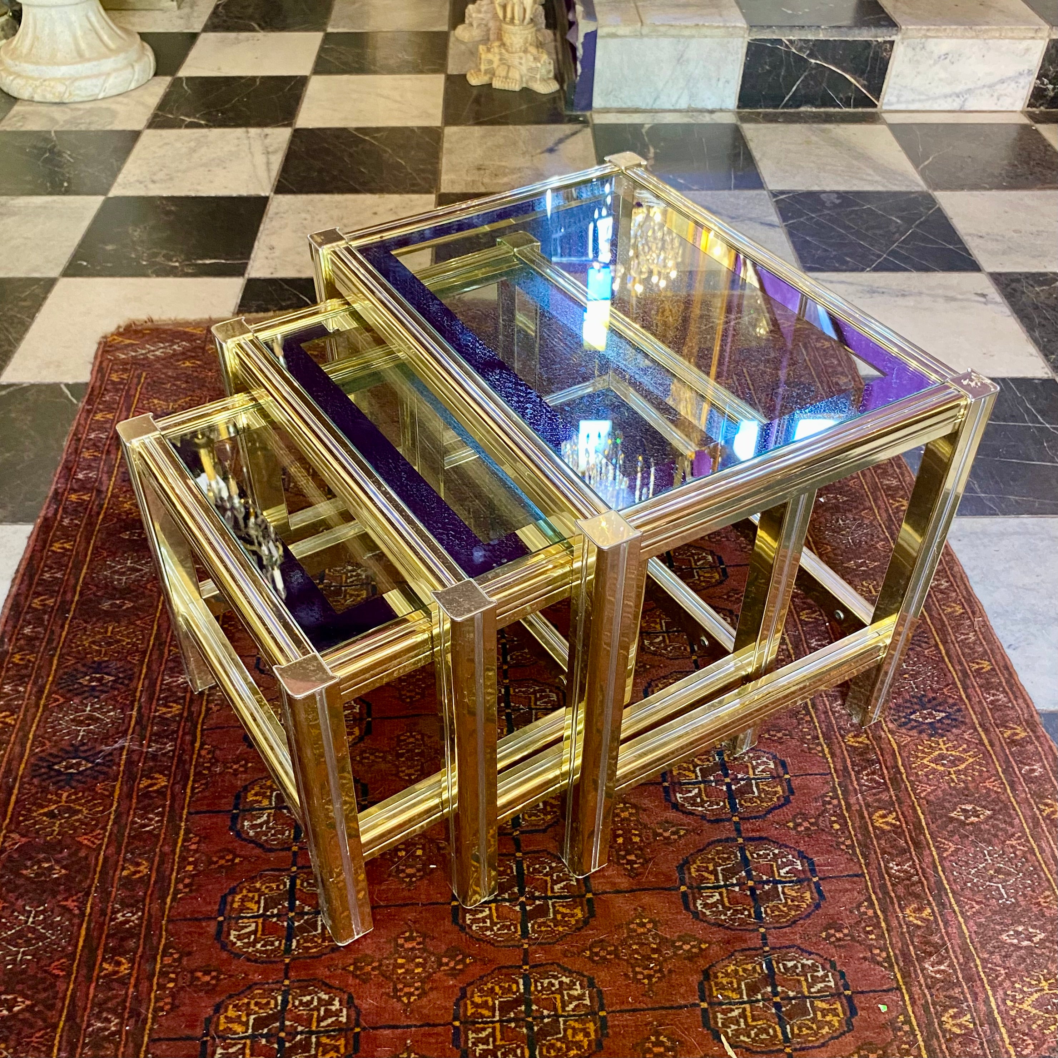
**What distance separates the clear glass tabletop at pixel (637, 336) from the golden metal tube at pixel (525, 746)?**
42 cm.

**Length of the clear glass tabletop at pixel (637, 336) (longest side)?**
57 cm.

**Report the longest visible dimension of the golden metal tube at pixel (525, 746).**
41 cm.

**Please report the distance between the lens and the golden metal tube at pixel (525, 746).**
167 cm.

